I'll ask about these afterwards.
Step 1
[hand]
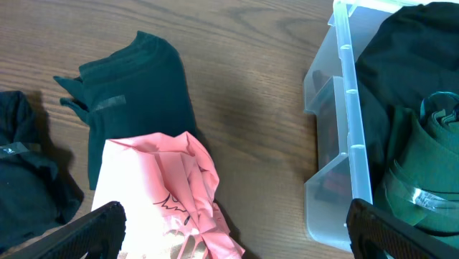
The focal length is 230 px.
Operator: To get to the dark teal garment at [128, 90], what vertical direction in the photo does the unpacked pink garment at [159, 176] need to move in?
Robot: up
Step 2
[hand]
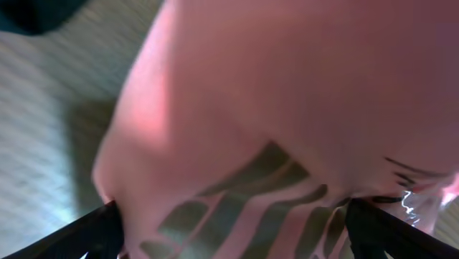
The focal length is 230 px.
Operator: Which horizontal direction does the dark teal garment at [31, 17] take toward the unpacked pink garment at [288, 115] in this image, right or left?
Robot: right
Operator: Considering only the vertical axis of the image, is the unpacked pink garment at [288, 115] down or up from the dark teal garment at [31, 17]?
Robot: down
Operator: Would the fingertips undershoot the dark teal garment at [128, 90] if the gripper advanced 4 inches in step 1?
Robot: Yes.
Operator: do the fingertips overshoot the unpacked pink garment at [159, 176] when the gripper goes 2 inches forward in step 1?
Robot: No.
